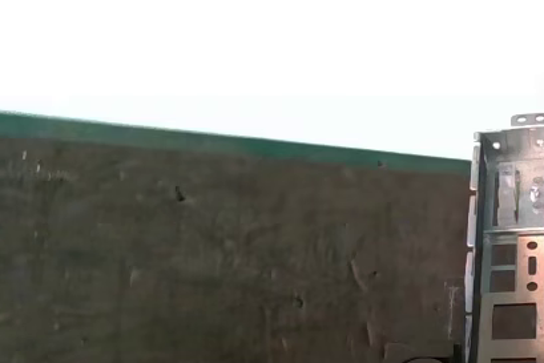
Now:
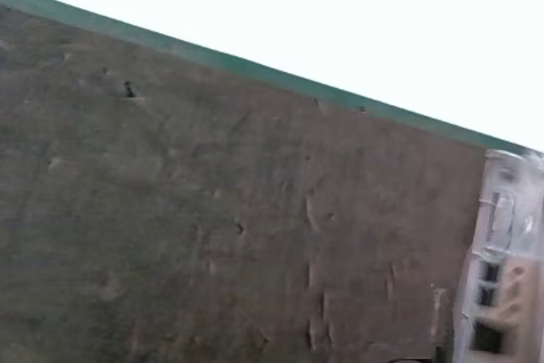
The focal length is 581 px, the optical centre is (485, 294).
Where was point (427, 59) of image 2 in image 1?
[420, 90]
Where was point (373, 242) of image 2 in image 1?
[417, 291]
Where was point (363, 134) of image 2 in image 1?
[388, 190]
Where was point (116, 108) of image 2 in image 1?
[172, 213]
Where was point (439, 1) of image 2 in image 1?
[421, 31]
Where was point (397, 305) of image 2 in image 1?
hidden
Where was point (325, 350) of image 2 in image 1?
out of view
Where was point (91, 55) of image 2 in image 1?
[140, 168]
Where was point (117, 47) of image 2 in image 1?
[161, 156]
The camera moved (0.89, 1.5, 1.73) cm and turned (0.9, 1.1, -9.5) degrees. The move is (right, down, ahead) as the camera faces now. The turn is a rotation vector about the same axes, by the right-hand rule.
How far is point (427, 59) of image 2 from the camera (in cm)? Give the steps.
Same point in image 1: (420, 90)
Lens distortion: small
Without the rotation = (420, 90) rotated by (-0.9, -1.1, 9.5) degrees = (443, 91)
Shift in y = 91 - 59 = 32 px
Pixels from centre = 91 - 294 = -203 px
Depth = (focal length × move down - pixels from centre × move ahead) / shift = (581 × 1.5 - (-203) × 1.73) / 32 = (871.5 - (-351.19)) / 32 = 1222.69 / 32 = 38.2 cm
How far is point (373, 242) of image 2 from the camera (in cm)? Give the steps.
Same point in image 1: (417, 291)
Lens distortion: small
Without the rotation = (417, 291) rotated by (-0.9, -1.1, 9.5) degrees = (406, 288)
Shift in y = 288 - 242 = 46 px
Pixels from centre = 288 - 294 = -6 px
Depth = (focal length × move down - pixels from centre × move ahead) / shift = (581 × 1.5 - (-6) × 1.73) / 46 = (871.5 - (-10.38)) / 46 = 881.88 / 46 = 19.2 cm
